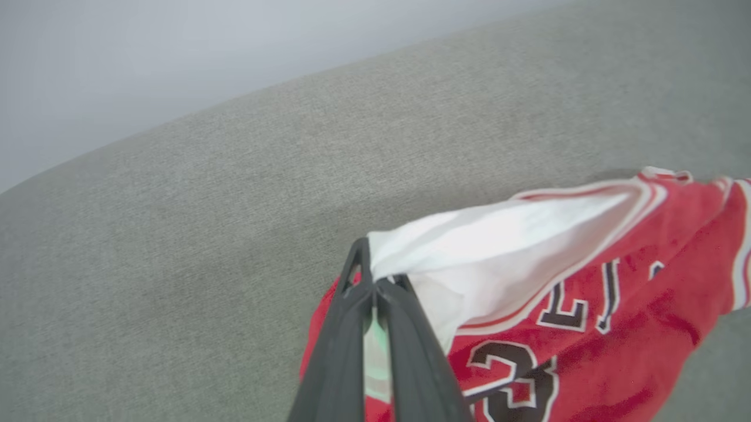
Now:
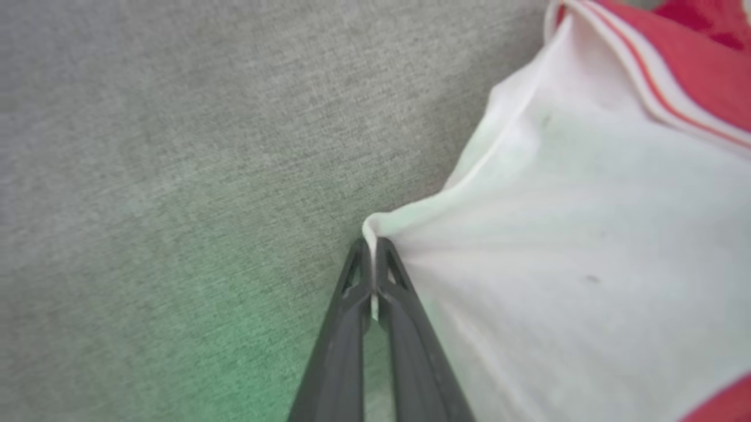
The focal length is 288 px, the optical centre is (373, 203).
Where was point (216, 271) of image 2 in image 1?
[271, 321]
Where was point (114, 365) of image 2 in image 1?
[213, 373]
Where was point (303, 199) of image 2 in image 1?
[314, 284]
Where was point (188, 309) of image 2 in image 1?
[255, 341]
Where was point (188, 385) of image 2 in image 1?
[250, 385]
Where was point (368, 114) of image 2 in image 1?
[346, 242]
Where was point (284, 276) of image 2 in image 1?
[304, 323]
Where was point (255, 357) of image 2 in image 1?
[286, 368]
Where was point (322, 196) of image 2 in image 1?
[324, 282]
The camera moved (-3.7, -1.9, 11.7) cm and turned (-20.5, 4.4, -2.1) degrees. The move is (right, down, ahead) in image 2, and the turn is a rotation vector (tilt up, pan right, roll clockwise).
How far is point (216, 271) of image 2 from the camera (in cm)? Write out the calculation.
Same point in image 1: (271, 321)
Lens distortion: small
Without the rotation = (271, 321) rotated by (20.5, -4.4, 2.1) degrees = (252, 210)
Disparity in y = 210 − 271 = -61 px
Pixels from centre = 210 − 203 = 7 px
Depth = (focal length × move down − pixels from centre × move ahead) ÷ disparity = (288 × (-1.9) − 7 × 11.7) ÷ (-61) = (-547.2 − 81.9) ÷ (-61) = -629.1 ÷ (-61) = 10.3 cm
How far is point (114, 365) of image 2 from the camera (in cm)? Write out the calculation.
Same point in image 1: (213, 373)
Lens distortion: too large to triangulate
Estimated depth ≈ 9.8 cm
